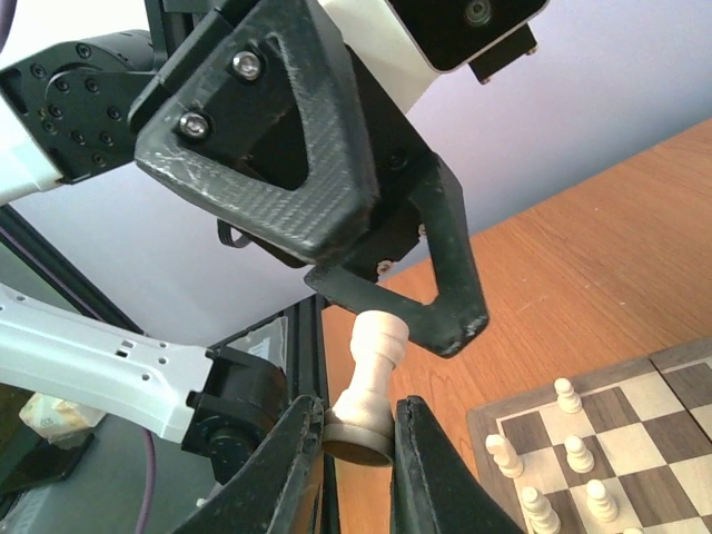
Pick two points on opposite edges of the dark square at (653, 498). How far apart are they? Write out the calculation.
Real size ≈ 3.0 cm
Endpoints: (634, 508), (679, 486)
Size in pixels = sqrt((679 - 634)^2 + (508 - 486)^2) = 50 px
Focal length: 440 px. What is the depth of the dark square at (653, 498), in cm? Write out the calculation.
Distance = focal length * real size / size in pixels = 440 * 3.0 / 50 = 26.4 cm
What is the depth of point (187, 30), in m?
0.200
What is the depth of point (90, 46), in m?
0.192
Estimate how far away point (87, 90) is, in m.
0.197
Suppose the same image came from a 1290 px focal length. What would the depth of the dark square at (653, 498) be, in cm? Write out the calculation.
Distance = focal length * real size / size in pixels = 1290 * 3.0 / 50 = 77.4 cm
